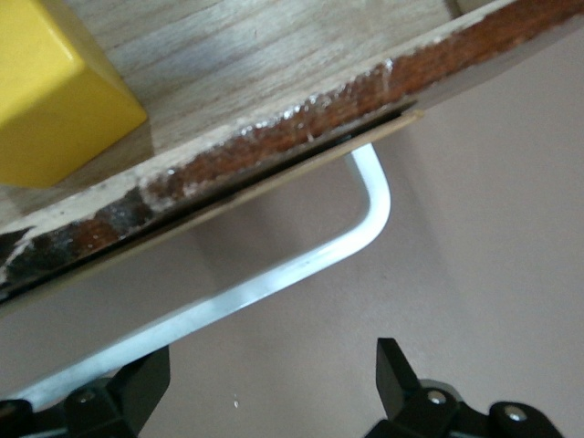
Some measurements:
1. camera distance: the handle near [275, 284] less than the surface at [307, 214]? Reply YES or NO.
YES
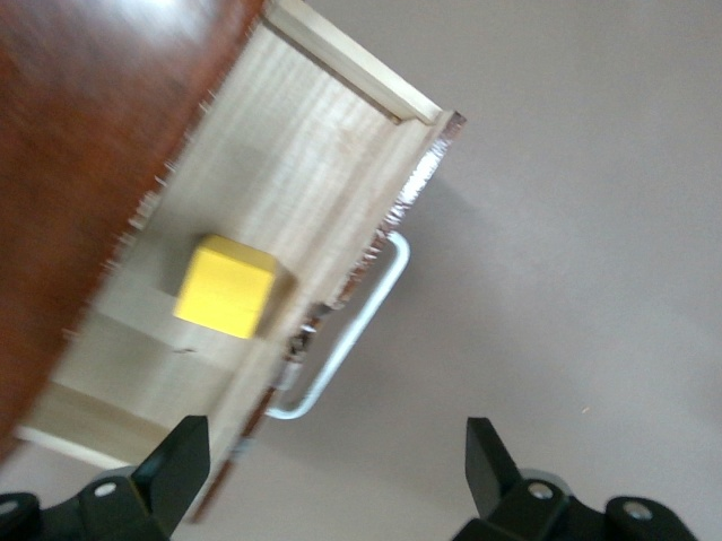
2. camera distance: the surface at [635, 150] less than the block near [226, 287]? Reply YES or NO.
NO
